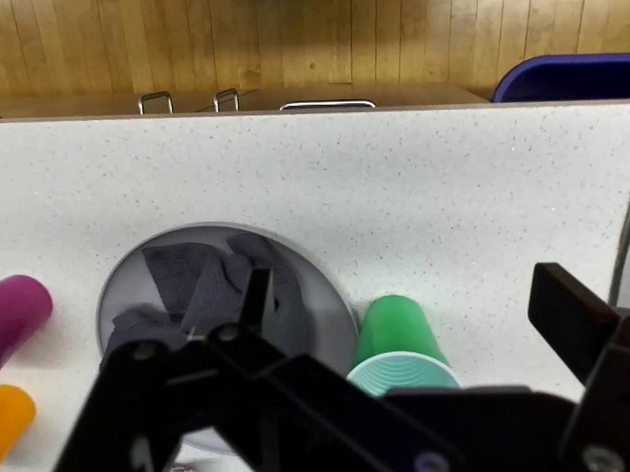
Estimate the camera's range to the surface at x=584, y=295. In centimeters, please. 13.2 cm
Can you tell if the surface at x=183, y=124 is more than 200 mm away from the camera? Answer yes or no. yes
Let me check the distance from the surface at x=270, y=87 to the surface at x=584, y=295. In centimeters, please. 117.3 cm
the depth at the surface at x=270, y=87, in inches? 48.0 in
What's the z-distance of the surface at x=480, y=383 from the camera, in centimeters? 47.0 cm
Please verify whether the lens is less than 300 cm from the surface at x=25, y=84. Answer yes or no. yes
